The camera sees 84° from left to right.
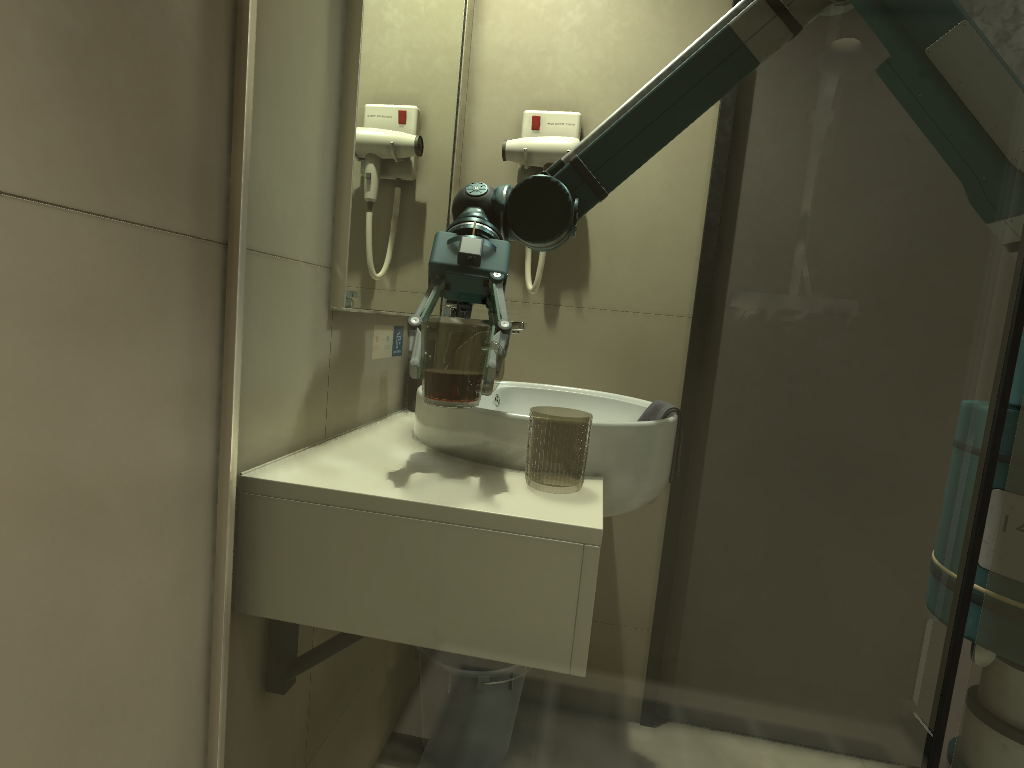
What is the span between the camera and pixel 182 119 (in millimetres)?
513

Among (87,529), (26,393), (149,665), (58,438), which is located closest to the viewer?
(26,393)

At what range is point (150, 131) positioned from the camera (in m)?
0.480

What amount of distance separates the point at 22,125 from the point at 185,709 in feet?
1.873

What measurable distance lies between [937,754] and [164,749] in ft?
2.477

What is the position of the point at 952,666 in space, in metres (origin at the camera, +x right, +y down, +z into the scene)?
(0.401, 0.257, 0.516)

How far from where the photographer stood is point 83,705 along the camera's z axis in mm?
477

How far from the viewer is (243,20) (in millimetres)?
566

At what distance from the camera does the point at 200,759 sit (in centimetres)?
64.3

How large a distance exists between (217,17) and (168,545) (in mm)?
512

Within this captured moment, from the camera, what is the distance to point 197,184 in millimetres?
540

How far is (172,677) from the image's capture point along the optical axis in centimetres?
58.2

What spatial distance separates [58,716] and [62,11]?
0.533 m

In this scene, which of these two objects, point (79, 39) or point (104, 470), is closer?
point (79, 39)

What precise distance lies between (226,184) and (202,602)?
1.463 ft

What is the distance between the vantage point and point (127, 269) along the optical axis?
1.550 feet

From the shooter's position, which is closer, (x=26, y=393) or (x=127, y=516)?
(x=26, y=393)

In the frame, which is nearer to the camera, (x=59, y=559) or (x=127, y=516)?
(x=59, y=559)

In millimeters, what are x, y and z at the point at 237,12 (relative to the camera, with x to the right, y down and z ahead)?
(-275, -372, 566)

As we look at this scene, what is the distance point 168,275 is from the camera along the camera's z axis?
517 mm

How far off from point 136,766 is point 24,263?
1.571 feet

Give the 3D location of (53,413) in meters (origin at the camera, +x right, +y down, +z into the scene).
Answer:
(-0.342, 0.022, 0.422)

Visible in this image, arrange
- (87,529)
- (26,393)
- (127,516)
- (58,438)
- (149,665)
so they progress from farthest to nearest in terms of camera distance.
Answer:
(149,665) → (127,516) → (87,529) → (58,438) → (26,393)
